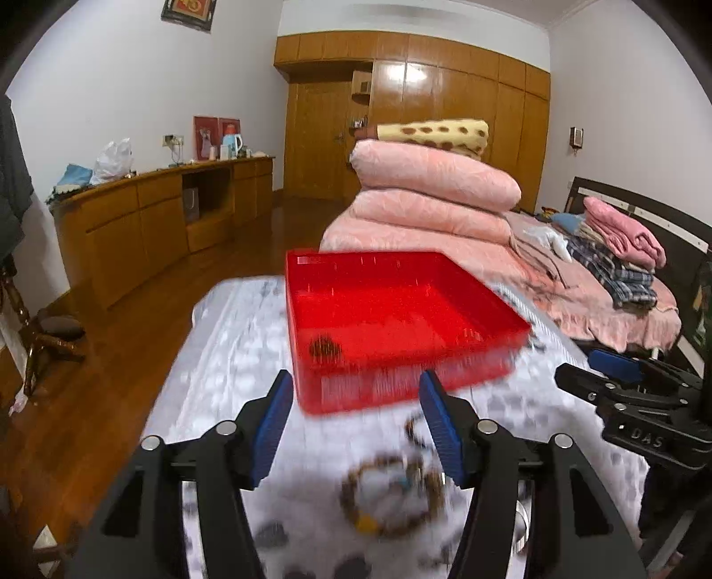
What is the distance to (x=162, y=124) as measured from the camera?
134.3 centimetres

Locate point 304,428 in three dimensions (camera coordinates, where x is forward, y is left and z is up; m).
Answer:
(0.212, 0.044, -0.105)

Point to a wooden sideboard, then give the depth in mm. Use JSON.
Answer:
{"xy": [147, 223], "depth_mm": 1152}

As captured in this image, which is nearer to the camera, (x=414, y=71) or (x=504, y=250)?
(x=504, y=250)

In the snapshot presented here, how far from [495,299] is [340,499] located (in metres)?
0.281

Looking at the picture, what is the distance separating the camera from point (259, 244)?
1928mm

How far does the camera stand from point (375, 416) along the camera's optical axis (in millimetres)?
231

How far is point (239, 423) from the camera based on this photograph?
7.8 cm

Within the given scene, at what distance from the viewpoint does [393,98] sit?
8.306 ft

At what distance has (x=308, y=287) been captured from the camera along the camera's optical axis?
40.1 cm

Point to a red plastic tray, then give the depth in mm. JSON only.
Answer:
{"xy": [445, 276], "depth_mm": 421}

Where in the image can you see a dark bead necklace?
(326,348)

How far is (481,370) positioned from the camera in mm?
250

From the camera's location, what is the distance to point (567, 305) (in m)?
0.764

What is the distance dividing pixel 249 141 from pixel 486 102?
2850 mm

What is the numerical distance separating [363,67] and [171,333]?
3.605 metres

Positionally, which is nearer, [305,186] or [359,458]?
[359,458]

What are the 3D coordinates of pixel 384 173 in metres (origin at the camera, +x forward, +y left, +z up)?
(0.882, -0.099, 0.458)

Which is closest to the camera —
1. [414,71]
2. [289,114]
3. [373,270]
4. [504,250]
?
[373,270]

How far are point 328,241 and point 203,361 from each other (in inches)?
25.17
